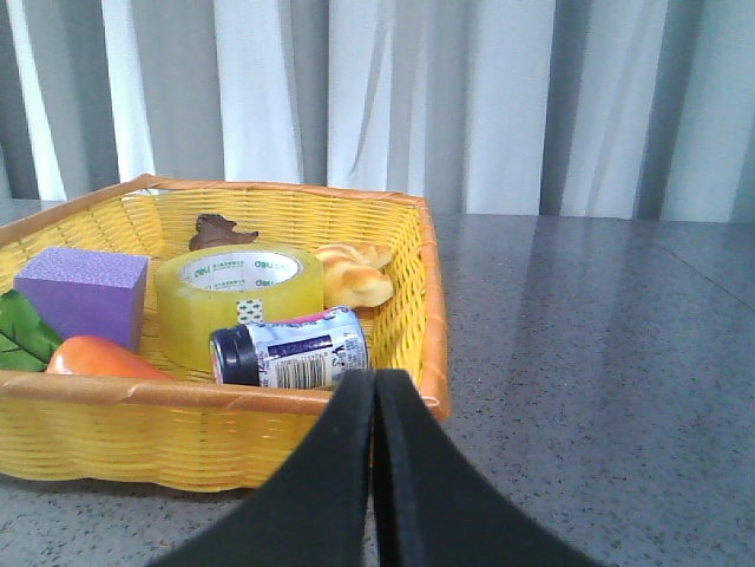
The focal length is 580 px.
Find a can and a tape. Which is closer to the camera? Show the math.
Can: at (302, 353), depth ≈ 30.8 cm
Tape: at (197, 300), depth ≈ 34.7 cm
Compare the depths: 30.8 < 34.7
Closer: can
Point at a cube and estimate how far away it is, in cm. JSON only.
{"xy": [85, 292], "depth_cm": 32.6}
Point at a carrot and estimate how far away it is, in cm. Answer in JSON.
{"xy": [90, 354], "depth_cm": 29.1}
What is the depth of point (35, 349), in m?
0.307
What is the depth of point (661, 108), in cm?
74.5
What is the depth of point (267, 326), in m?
0.317
